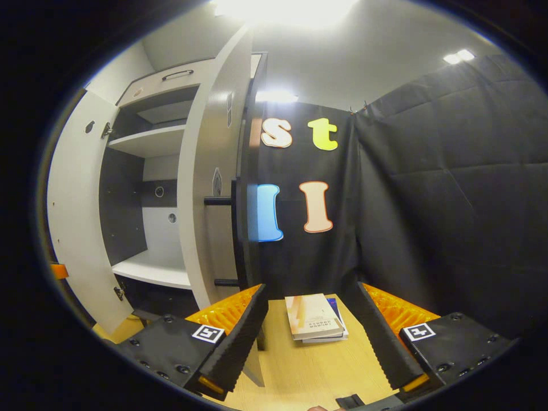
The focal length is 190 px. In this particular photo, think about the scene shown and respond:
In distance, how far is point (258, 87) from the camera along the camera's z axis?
1.257 ft

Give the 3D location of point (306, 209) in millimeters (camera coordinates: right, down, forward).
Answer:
(176, 23, 982)

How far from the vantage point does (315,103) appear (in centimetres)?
114.1

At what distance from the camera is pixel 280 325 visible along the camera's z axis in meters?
0.63

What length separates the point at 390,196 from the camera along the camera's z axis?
0.76 metres

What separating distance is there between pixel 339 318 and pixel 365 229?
562mm

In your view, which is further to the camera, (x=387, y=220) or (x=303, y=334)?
(x=387, y=220)

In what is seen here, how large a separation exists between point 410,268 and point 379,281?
0.749 ft

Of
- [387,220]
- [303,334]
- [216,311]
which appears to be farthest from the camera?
[387,220]

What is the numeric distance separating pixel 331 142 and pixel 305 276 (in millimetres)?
940

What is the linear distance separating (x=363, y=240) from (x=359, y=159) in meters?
0.57

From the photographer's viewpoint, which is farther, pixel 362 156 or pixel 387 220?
pixel 362 156

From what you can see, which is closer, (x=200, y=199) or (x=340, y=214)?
(x=200, y=199)

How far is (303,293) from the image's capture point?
3.115ft

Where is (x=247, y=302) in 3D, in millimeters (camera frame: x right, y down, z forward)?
(-23, 80, 115)

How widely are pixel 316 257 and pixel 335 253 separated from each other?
0.388 feet

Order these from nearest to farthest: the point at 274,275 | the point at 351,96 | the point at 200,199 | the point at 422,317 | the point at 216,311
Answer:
the point at 422,317 → the point at 216,311 → the point at 200,199 → the point at 274,275 → the point at 351,96

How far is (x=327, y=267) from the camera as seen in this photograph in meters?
0.97

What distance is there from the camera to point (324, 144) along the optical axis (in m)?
1.04

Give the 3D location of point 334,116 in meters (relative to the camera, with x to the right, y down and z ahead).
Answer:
(0.386, -0.707, 1.072)

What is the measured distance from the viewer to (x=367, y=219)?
2.916 feet

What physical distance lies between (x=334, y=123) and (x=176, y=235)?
3.879 ft

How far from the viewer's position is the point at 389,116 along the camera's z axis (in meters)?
0.72
